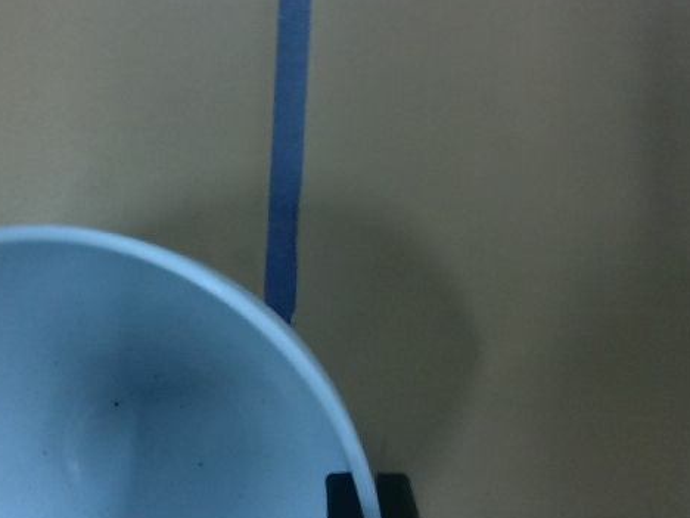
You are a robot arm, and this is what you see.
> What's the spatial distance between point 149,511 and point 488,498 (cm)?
The segment joining point 149,511 and point 488,498 has a length of 10.2 centimeters.
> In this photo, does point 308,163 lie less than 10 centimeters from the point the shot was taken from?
Nope.
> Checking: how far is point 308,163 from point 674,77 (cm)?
A string stretched from point 308,163 to point 674,77 would measure 10.9 centimeters.
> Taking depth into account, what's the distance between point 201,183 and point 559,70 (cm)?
A string stretched from point 201,183 to point 559,70 would measure 11.1 centimeters.
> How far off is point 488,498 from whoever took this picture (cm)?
The estimated depth of point 488,498 from the camera is 21.3 centimeters.
